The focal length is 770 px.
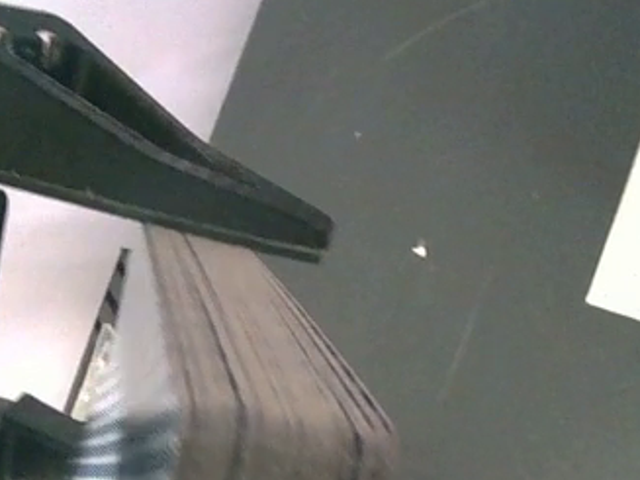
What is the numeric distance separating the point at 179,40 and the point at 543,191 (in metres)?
0.373

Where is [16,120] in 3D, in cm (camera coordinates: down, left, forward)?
(-1.7, 4.4, 10.9)

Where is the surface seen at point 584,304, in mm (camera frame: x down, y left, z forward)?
(25, -99, 297)

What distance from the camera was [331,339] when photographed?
0.413 metres

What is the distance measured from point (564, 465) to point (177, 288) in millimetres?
234

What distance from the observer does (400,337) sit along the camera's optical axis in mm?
371

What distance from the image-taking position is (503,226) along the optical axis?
1.103ft

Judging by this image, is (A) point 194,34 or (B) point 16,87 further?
(A) point 194,34

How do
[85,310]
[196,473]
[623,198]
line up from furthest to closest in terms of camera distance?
[85,310], [623,198], [196,473]

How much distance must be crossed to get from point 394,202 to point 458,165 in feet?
0.143

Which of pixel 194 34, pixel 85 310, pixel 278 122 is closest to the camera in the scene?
pixel 278 122

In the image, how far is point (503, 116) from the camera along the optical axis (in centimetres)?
35.1

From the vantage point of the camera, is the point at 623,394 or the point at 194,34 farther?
the point at 194,34

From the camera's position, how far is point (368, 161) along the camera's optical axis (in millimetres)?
421

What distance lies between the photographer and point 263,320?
0.091 m

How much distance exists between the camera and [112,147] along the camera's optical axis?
114 millimetres

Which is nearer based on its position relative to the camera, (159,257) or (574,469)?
(159,257)

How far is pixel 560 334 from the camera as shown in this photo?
0.302m

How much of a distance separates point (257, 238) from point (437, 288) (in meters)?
0.246

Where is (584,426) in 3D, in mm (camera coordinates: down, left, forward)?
(69, -97, 285)

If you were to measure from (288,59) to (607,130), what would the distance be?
0.827 ft

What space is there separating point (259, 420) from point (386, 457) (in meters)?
0.012

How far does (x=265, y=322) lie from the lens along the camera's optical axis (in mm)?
90
